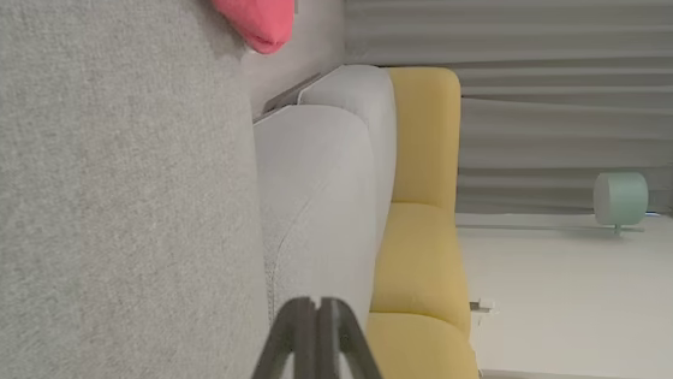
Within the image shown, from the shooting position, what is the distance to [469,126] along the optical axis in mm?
3763

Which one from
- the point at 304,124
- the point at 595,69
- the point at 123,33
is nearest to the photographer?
the point at 123,33

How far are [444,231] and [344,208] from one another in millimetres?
1529

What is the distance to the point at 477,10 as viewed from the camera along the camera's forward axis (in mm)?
3618

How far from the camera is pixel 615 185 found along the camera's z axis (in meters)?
3.206

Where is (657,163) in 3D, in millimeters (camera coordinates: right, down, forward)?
(1946, -151, 3648)

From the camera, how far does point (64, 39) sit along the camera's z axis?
0.178m

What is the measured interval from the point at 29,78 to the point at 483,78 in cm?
372.7

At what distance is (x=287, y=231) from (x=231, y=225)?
1.307ft

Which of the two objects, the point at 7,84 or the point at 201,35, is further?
the point at 201,35

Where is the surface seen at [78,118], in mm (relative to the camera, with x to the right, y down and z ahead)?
(-80, -22, 183)

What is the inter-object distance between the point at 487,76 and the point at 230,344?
3601 millimetres

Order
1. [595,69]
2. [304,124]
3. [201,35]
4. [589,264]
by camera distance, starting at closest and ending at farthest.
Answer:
[201,35] < [304,124] < [589,264] < [595,69]

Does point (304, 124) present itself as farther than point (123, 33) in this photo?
Yes

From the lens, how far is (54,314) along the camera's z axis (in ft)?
0.538

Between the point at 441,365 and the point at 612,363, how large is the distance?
92.0cm

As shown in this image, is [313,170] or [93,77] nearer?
[93,77]

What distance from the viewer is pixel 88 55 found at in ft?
0.624

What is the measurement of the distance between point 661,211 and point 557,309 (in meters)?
1.709

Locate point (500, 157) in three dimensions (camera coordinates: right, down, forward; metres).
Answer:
(1.035, -0.192, 3.795)

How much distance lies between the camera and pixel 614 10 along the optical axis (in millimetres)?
3540

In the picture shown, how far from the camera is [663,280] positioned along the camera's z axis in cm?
274.4

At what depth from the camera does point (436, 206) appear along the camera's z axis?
2936 mm
